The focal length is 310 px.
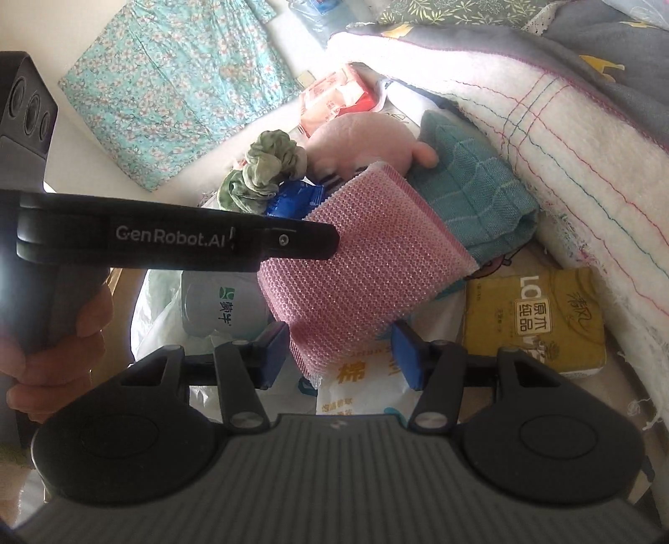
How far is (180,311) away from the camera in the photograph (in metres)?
0.216

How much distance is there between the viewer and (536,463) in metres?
0.038

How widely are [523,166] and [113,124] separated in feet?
6.749

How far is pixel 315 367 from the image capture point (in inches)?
5.70

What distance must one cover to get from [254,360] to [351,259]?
0.078 meters

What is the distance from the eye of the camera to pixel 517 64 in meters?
0.171

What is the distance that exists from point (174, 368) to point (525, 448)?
0.276 feet

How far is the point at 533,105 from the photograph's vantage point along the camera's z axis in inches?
6.12

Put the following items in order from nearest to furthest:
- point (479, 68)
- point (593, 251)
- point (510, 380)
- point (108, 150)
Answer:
point (510, 380), point (593, 251), point (479, 68), point (108, 150)

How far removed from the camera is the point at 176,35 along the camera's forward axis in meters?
1.224

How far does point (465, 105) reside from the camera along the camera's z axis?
0.236 metres

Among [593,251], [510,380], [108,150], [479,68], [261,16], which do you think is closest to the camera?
[510,380]

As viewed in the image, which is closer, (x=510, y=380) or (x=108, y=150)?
(x=510, y=380)

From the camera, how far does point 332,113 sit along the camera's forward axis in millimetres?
412

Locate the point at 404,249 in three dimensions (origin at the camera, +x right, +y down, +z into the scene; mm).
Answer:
(33, -3, 153)

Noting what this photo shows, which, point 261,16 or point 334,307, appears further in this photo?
point 261,16

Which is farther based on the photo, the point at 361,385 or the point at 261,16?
the point at 261,16

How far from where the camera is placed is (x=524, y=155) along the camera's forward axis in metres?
0.164

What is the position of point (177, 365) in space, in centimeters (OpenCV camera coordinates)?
(-4.4, 3.0, 7.4)

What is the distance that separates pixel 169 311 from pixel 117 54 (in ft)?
6.209

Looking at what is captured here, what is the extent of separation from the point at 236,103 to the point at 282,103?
0.264 metres

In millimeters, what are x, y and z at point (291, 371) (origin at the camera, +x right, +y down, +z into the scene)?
(-31, 76, 195)

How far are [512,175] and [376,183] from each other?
0.095 meters
